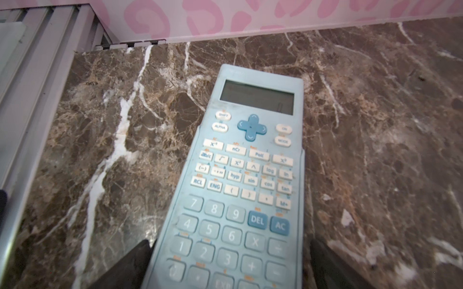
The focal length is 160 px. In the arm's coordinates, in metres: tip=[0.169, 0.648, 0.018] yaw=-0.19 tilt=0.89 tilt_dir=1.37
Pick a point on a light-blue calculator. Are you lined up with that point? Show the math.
Light-blue calculator: pixel (250, 175)
Spot straight below the gripper: (227, 237)
Offset right in the picture ≈ 0.012 m
Offset up in the picture ≈ 0.031 m
Picture right, in the arm's axes = (cos(yaw), sin(yaw)) = (cos(-0.19), sin(-0.19)) = (0.982, -0.189)
Picture up, in the arm's axes = (-sin(yaw), cos(yaw)) = (0.189, 0.982)
Move = offset right * picture right + offset up * picture up = 0.012 * (0.982, -0.189) + 0.031 * (0.189, 0.982) = (0.018, 0.028) m
Target = tip + move = (0.169, 0.648) + (0.018, 0.028) = (0.187, 0.676) m
Length of the move = sqrt(0.018^2 + 0.028^2) = 0.033 m
Lined up (within 0.02 m)? 0.033 >= 0.02, so no
